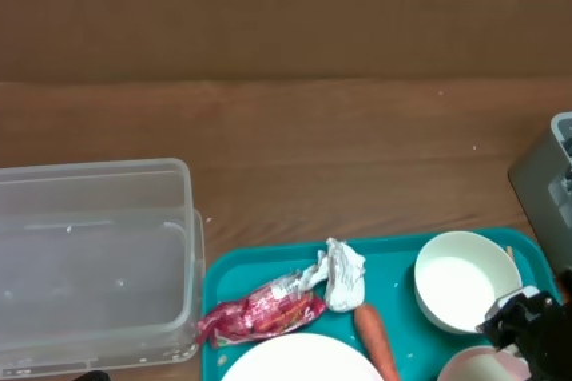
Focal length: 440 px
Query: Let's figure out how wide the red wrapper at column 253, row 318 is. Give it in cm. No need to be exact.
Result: 5 centimeters.
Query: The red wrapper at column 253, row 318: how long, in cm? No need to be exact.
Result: 13 centimeters.
